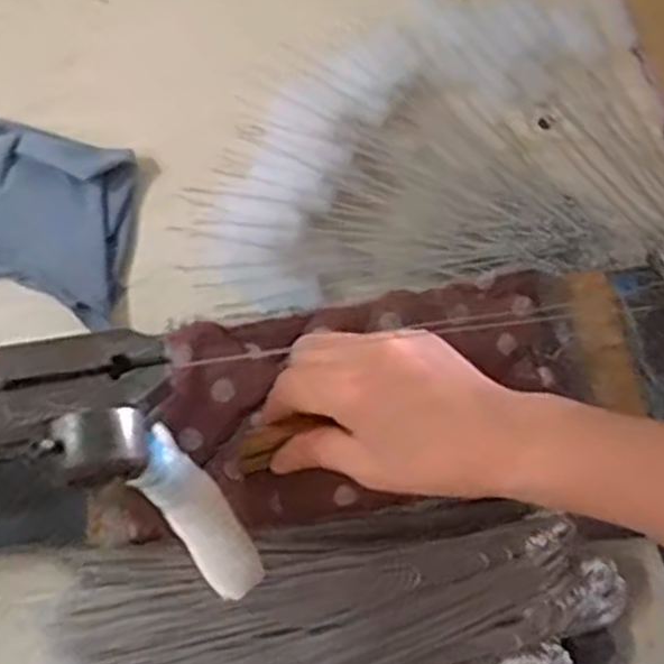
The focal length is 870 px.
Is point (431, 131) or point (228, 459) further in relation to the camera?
point (431, 131)

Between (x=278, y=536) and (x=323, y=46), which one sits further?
(x=323, y=46)

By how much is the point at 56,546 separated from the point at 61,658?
0.055 m

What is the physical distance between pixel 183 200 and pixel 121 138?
0.084 metres

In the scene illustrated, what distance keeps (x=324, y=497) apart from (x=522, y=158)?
27.7 centimetres

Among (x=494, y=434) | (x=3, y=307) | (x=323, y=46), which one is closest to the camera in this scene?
(x=494, y=434)

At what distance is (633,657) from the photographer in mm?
482

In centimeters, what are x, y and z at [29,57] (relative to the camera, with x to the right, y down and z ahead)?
(-20.8, -18.8, 57.9)

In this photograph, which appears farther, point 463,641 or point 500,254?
point 500,254

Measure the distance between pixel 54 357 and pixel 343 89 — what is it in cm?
29.8

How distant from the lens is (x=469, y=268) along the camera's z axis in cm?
54.3

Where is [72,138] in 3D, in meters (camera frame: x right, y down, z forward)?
(-0.170, -0.127, 0.556)

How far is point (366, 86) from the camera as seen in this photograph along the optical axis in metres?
0.563

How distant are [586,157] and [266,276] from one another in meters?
0.244

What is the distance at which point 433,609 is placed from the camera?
17.65 inches

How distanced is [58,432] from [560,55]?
0.451 m

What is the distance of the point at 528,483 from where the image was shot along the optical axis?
38.2 cm

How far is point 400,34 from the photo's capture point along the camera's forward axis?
59.4cm

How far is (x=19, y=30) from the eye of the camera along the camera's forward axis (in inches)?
23.05

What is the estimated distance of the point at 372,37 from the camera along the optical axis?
23.18 inches

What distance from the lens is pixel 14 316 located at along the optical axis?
51.3 cm

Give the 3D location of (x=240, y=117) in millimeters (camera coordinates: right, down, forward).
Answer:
(-56, -132, 528)

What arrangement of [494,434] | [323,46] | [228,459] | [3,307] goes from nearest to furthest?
[494,434]
[228,459]
[3,307]
[323,46]
